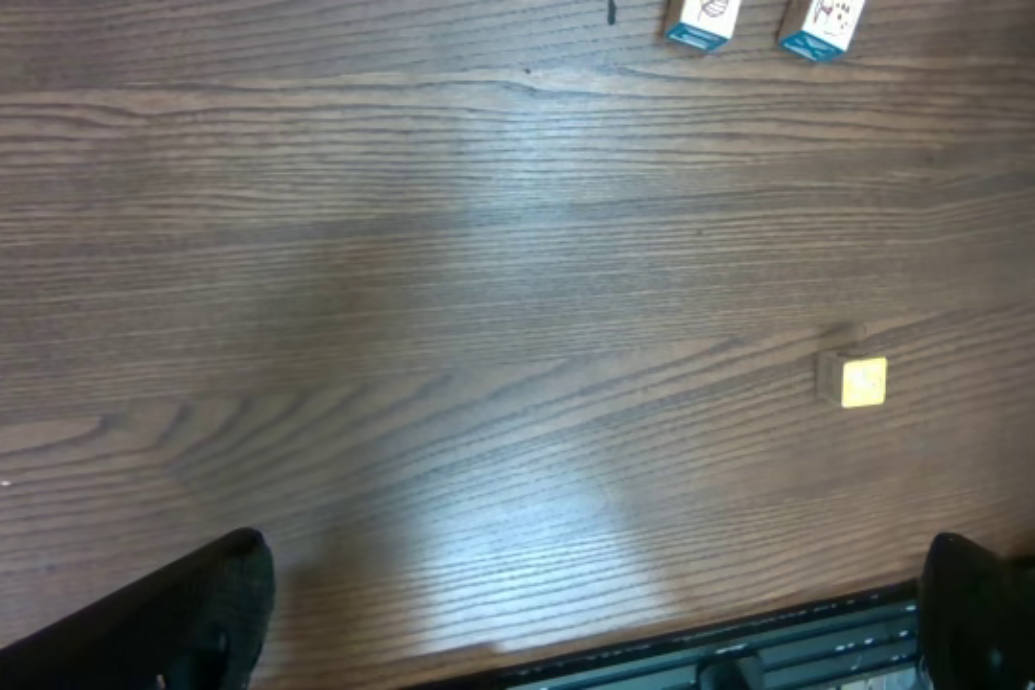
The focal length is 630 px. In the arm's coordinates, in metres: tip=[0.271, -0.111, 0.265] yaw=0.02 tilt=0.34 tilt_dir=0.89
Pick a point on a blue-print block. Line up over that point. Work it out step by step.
Blue-print block: at (802, 41)
Spot straight below the gripper: (481, 312)
Gap right in the image ≈ 0.180 m
Gap up in the image ≈ 0.152 m
Image right, in the arm's axes = (cos(yaw), sin(yaw)) = (cos(0.02), sin(0.02)) = (1.000, 0.020)
Image up, in the arm's axes = (-sin(yaw), cos(yaw)) = (-0.020, 1.000)
Move = gap right × image right + gap up × image up = 0.180 × (1.000, 0.020) + 0.152 × (-0.020, 1.000) = (0.177, 0.156) m
Goal = tip + move = (0.271, -0.111) + (0.177, 0.156) = (0.448, 0.045) m
Distance to move = √(0.177² + 0.156²) = 0.236 m
Lined up before moving (within 0.02 m)? 0.236 ≥ 0.02, so no
